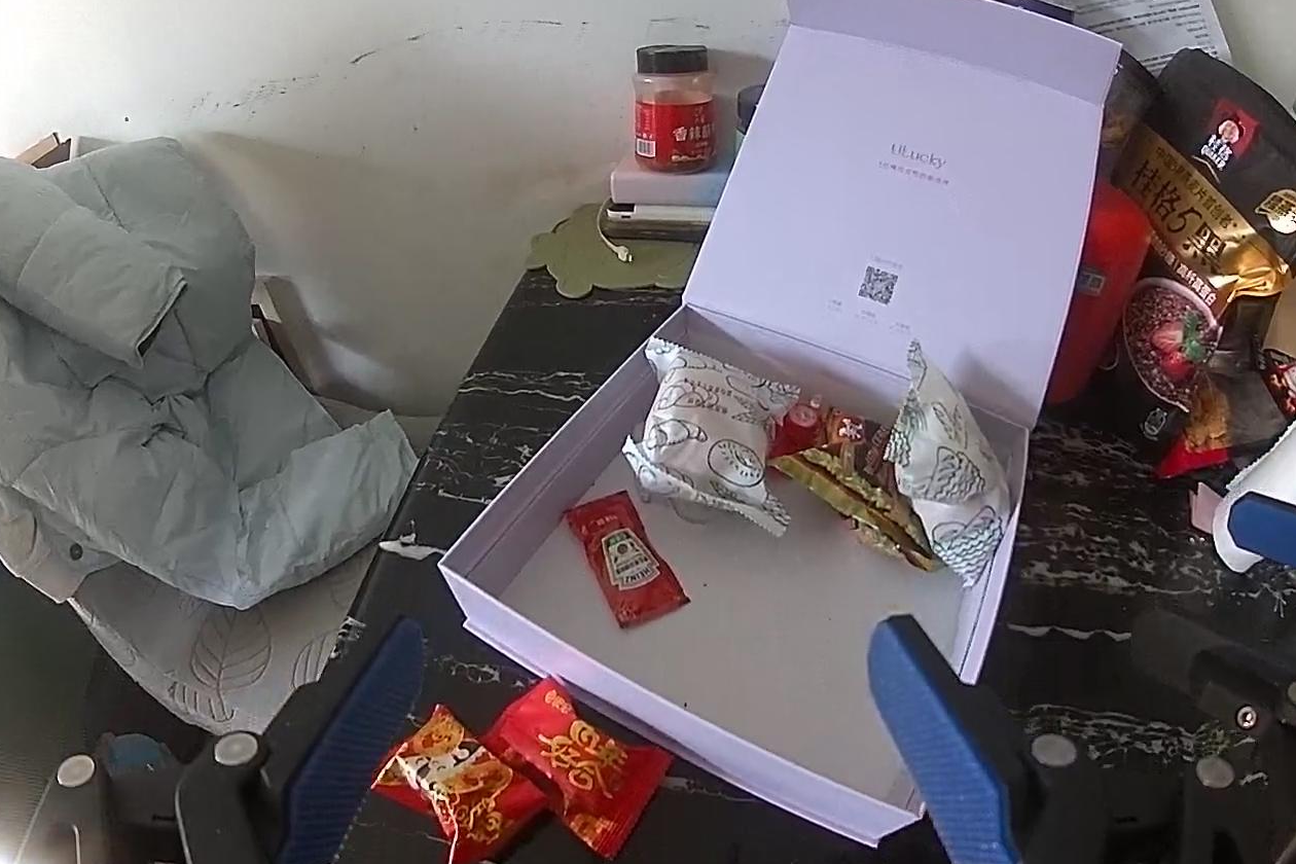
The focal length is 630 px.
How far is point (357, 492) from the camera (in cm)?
65.8
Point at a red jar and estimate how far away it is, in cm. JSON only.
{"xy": [672, 108], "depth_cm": 46.3}
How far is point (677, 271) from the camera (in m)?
0.52
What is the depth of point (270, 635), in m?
0.58
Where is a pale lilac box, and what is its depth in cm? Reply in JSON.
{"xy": [721, 750], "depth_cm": 22.4}
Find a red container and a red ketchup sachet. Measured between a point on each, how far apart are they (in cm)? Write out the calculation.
Red container: pixel (1104, 295), depth ≈ 31.8 cm
Red ketchup sachet: pixel (626, 563), depth ≈ 31.5 cm
Offset in the image plane ≈ 33.8 cm
Depth offset = 31.8 - 31.5 = 0.3 cm
Distance = √(offset in the image plane² + depth offset²) = √(33.8² + 0.3²) = 33.8 cm
